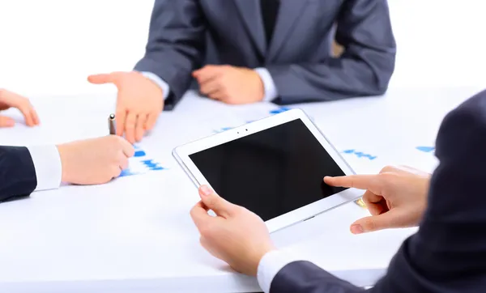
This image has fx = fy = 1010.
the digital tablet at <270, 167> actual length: 0.9 feet.
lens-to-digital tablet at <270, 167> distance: 4.7 feet.
